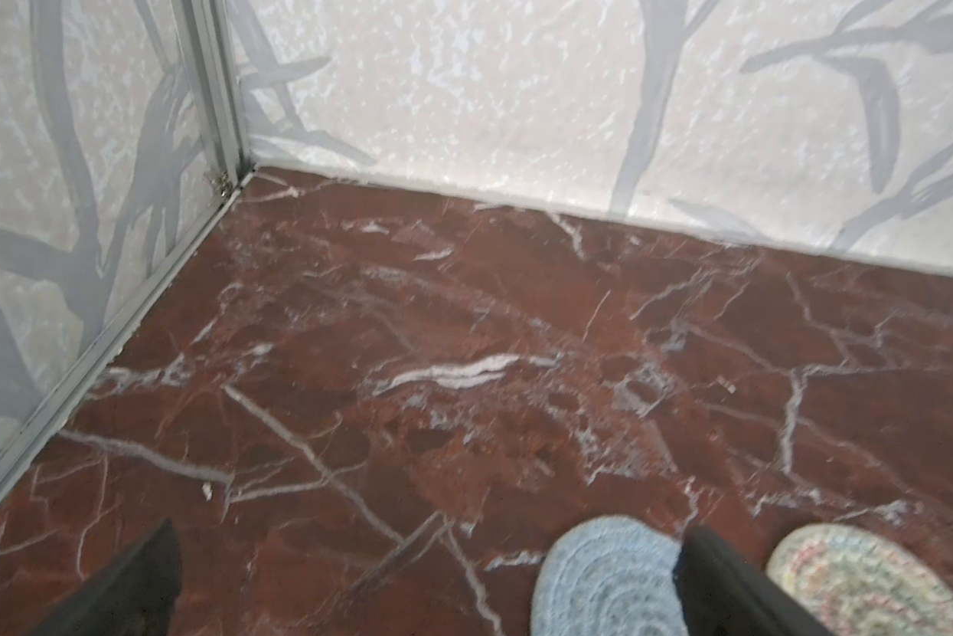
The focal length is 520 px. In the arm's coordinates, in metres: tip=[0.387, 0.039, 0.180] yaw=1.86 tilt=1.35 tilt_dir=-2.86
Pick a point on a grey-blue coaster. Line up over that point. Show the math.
Grey-blue coaster: pixel (610, 617)
Spot straight below the gripper: below the picture
Offset right in the picture ≈ 0.095 m
Offset up in the picture ≈ 0.046 m
Picture right, in the arm's axes = (cos(yaw), sin(yaw)) = (cos(1.86), sin(1.86)) = (-0.285, 0.958)
Picture up, in the arm's axes = (-sin(yaw), cos(yaw)) = (-0.958, -0.285)
Move = offset right × picture right + offset up × picture up = 0.095 × (-0.285, 0.958) + 0.046 × (-0.958, -0.285) = (-0.071, 0.078) m
New position = tip + move = (0.387, 0.039) + (-0.071, 0.078) = (0.316, 0.117) m
Length of the move = √((-0.071)² + 0.078²) = 0.105 m
Lined up before moving (within 0.02 m)? 0.105 ≥ 0.02, so no
